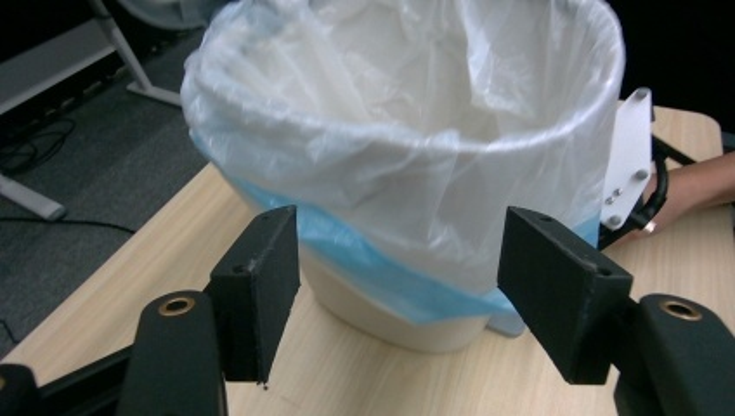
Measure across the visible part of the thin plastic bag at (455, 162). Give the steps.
Physical size ≈ 20.8 cm
Edge pixels: (214, 162), (605, 162)
Apparent size = 605 - 214 = 391 px
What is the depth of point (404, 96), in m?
0.326
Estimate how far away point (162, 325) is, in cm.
6.0
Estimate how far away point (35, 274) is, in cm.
126.2
